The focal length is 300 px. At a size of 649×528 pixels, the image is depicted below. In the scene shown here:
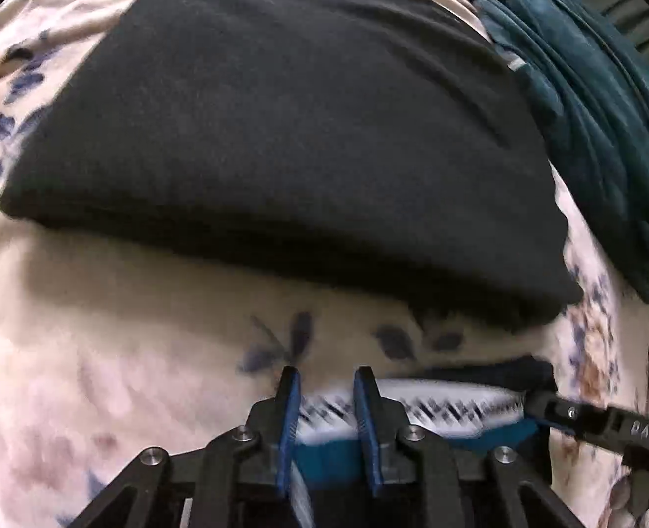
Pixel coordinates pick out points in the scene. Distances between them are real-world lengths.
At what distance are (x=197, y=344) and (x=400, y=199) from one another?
89 mm

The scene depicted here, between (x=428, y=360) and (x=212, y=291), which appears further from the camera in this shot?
(x=428, y=360)

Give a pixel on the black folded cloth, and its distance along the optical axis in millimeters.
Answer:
(282, 133), 95 millimeters

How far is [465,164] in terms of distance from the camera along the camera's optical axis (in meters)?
0.130

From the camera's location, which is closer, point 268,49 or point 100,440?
point 100,440

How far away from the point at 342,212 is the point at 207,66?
80mm

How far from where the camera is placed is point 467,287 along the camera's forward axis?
0.374ft

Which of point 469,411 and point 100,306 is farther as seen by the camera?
point 469,411

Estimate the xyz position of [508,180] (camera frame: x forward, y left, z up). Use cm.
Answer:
(14.4, -10.2, 4.9)

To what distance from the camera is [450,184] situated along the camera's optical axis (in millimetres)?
119

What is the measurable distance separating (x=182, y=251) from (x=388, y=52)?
14.9cm

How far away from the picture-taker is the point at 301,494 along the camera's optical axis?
3.33 inches

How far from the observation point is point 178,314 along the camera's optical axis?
0.099m

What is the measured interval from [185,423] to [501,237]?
151mm

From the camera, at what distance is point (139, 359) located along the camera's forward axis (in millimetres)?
89

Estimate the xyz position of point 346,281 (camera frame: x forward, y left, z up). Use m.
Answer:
(0.120, -0.009, -0.007)

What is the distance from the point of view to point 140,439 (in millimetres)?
79

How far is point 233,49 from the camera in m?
0.101
